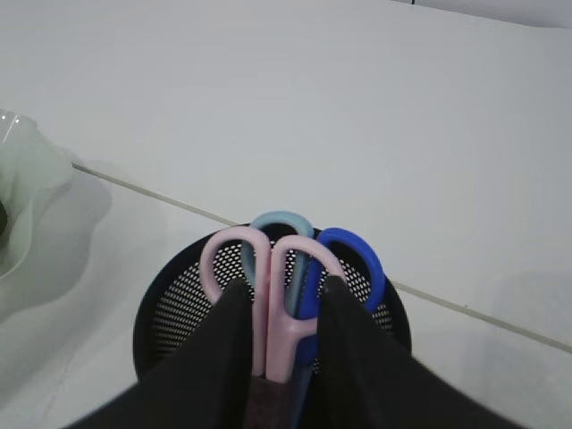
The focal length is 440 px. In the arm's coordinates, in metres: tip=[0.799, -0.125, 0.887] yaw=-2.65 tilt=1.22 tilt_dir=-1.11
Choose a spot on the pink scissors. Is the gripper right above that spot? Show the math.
Pink scissors: pixel (277, 332)
Spot straight below the gripper: (278, 323)
Gap right in the picture ≈ 0.000 m
Gap up in the picture ≈ -0.002 m
Picture right, in the arm's axes = (cos(yaw), sin(yaw)) = (cos(-2.65), sin(-2.65)) = (-0.882, -0.472)
Picture up, in the arm's axes = (-sin(yaw), cos(yaw)) = (0.472, -0.882)
Move = gap right × picture right + gap up × picture up = 0.000 × (-0.882, -0.472) + (-0.002) × (0.472, -0.882) = (-0.001, 0.002) m
Target = tip + move = (0.799, -0.125) + (-0.001, 0.002) = (0.798, -0.123) m
Length of the move = √((-0.001)² + 0.002²) = 0.002 m
Lined up (within 0.02 m)? 0.002 < 0.02, so yes
